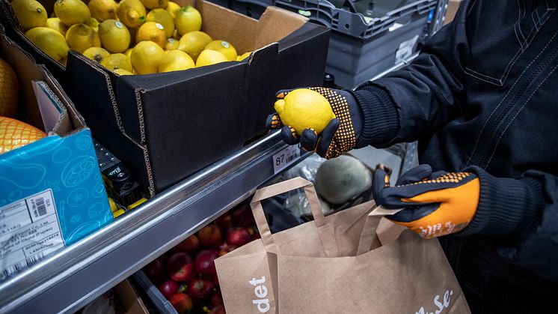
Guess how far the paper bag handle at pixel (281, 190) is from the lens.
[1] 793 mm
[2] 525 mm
1

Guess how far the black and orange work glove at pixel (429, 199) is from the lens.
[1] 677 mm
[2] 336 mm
1

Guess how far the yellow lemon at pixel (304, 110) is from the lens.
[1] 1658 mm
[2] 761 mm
2

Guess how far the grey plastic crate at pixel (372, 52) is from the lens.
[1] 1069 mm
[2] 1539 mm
1

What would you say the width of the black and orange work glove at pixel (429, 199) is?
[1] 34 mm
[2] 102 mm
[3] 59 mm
2

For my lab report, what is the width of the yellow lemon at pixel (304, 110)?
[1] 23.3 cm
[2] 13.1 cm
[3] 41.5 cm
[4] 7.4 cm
4

